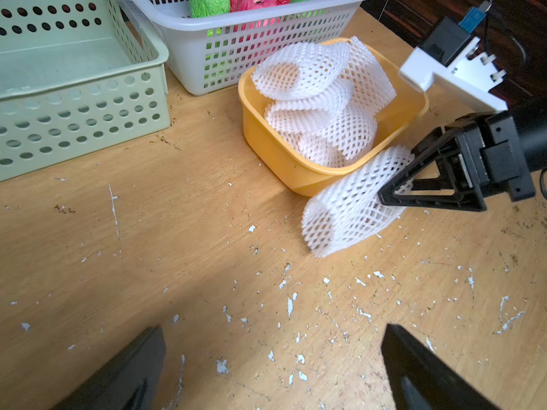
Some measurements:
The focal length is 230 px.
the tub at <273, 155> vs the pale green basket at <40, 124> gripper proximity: The tub
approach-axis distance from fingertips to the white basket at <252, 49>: 286 millimeters
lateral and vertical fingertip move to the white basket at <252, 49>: Left 22 millimeters, then up 125 millimeters
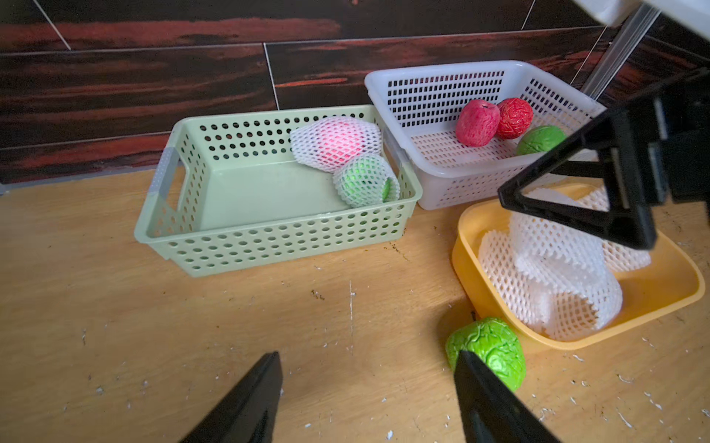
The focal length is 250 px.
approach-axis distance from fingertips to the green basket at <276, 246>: 180 millimeters
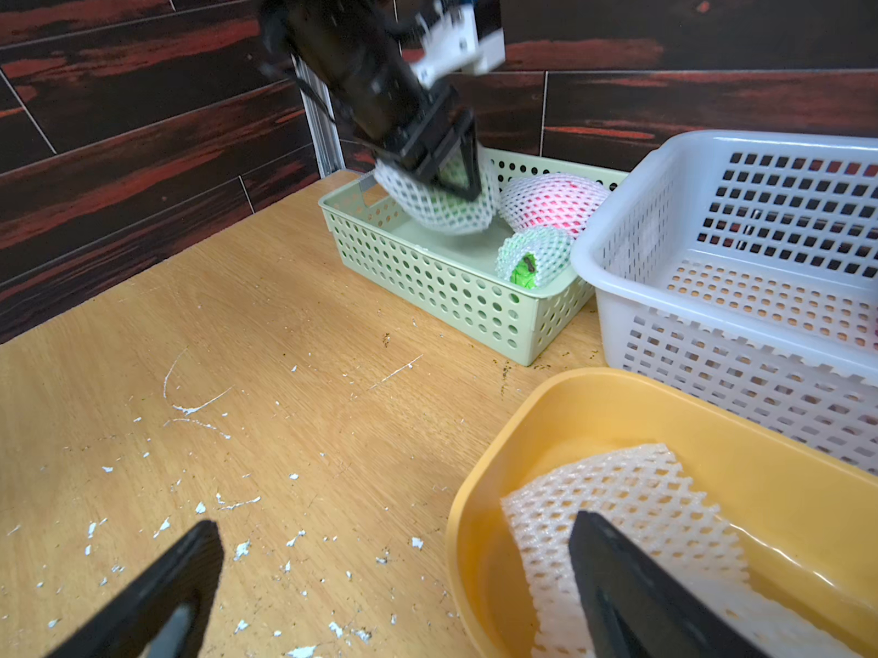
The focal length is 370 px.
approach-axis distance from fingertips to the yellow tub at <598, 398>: 127 millimeters
